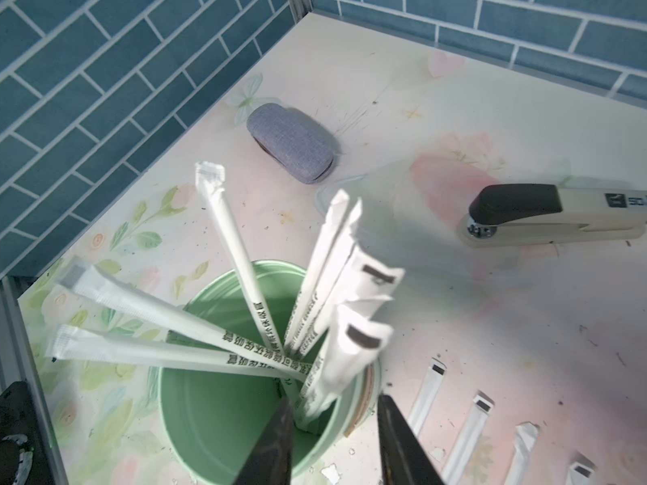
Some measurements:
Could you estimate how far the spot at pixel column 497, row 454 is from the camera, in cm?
I'd say 21.3 cm.
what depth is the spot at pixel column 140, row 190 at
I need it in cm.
Around 47.0 cm.
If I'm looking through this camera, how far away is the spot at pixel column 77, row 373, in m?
Its depth is about 0.355 m.
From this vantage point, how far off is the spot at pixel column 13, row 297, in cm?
The spot at pixel column 13, row 297 sits about 45.0 cm away.
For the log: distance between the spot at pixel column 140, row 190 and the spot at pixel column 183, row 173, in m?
Just about 0.083 m.
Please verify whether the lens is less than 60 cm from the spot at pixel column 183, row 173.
Yes
